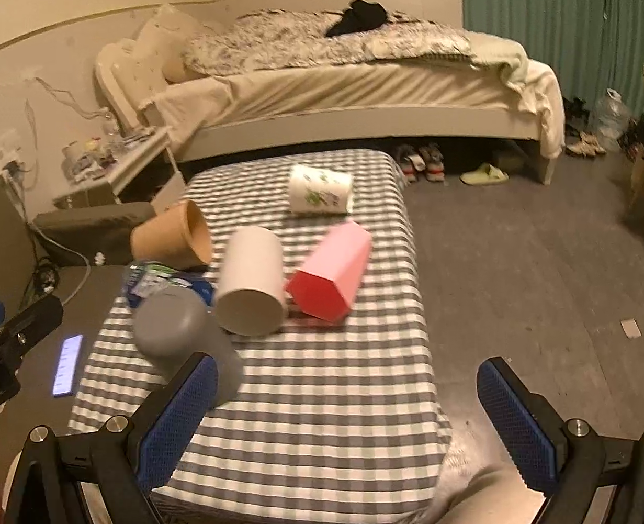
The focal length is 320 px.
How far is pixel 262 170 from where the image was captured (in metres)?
0.589

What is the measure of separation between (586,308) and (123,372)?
1.206 meters

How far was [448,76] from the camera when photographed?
3.534ft

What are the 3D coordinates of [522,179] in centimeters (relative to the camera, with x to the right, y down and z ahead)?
(100.8, -42.4, 137.3)

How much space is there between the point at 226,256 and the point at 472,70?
1.262 metres

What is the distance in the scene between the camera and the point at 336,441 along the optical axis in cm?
23.1

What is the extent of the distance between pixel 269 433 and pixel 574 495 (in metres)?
0.248

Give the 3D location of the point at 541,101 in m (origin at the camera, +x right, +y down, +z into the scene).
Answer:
(0.934, -0.707, 1.029)

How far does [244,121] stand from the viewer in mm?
1287

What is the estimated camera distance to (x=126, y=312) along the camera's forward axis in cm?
37.1

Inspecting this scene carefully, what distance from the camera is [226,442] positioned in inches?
9.49

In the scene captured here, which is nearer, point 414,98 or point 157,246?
point 157,246

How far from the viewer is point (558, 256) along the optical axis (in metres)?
0.980

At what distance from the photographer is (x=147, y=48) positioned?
1.298m

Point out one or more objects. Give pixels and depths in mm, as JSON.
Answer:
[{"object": "grey cup", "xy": [181, 337], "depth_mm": 214}]

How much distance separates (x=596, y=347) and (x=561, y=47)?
2859mm

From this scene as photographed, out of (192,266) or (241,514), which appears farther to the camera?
(192,266)

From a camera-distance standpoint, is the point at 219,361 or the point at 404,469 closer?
the point at 404,469
